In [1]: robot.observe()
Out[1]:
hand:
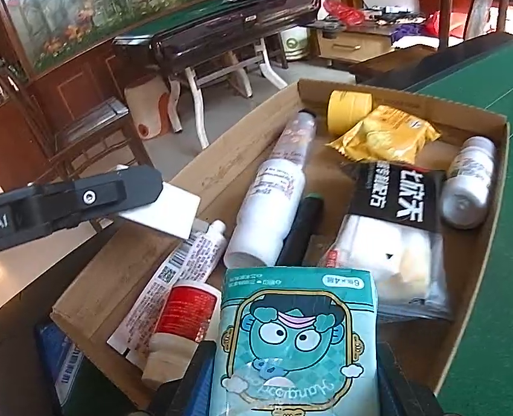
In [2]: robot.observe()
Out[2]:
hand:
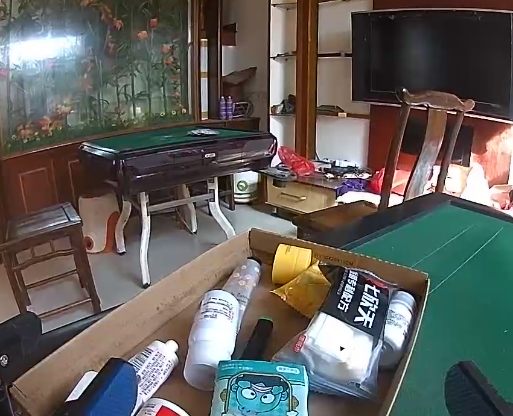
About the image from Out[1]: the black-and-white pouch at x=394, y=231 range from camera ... 169 mm
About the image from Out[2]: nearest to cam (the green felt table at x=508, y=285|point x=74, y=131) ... The green felt table at x=508, y=285
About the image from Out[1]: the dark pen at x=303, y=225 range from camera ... 223 mm
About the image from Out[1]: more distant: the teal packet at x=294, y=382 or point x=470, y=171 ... Point x=470, y=171
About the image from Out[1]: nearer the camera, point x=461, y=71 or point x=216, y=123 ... Point x=461, y=71
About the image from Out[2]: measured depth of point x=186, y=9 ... 3021 mm
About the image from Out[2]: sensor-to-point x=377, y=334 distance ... 230 mm
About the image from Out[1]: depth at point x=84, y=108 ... 2511 mm
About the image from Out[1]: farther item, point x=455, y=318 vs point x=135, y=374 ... Point x=135, y=374
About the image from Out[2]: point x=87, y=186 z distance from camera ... 2642 mm
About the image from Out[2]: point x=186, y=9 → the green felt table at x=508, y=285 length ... 3421 mm
